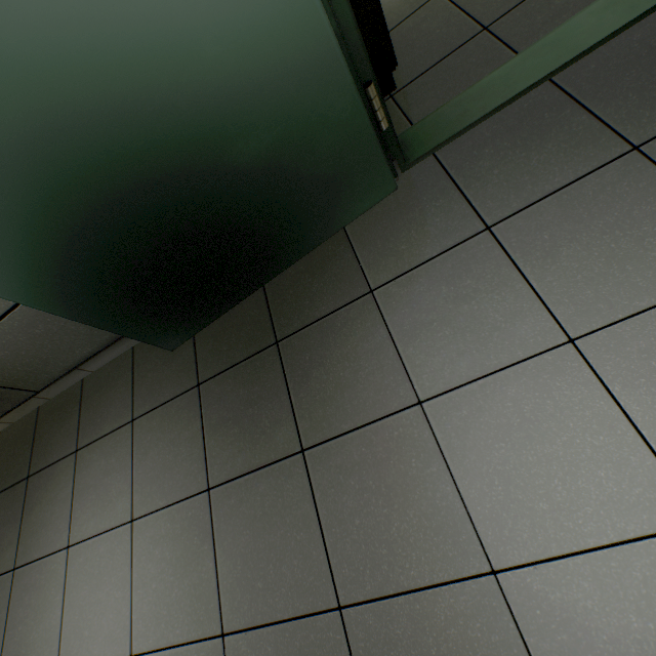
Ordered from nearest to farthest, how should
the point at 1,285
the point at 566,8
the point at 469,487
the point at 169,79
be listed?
the point at 169,79 < the point at 469,487 < the point at 1,285 < the point at 566,8

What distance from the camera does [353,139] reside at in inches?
47.3

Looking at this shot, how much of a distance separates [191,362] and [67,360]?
91cm

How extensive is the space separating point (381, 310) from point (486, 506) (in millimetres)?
749

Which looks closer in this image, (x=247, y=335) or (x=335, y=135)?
(x=335, y=135)

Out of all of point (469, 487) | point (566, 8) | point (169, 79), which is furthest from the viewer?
point (566, 8)

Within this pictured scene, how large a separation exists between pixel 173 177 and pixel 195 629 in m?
1.66

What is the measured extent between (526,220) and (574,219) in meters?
0.14

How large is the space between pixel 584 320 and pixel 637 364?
172 mm

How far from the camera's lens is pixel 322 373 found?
1.37 meters

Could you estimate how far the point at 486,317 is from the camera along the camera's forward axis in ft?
3.75

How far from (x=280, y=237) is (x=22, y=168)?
0.83 metres

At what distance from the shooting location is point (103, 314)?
1430 mm

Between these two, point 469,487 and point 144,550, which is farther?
point 144,550

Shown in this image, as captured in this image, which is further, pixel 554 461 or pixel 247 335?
pixel 247 335

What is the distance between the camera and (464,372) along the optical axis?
43.9 inches

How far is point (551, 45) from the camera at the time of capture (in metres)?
1.34

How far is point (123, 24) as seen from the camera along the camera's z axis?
77 centimetres

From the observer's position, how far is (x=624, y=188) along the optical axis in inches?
42.3

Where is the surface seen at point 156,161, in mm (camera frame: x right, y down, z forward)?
(-536, -520, 1023)

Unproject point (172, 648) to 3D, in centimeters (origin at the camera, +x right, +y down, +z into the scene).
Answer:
(-60, 125, 128)

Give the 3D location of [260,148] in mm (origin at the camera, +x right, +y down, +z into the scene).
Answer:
(-226, -606, 1105)

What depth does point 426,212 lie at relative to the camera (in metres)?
1.39
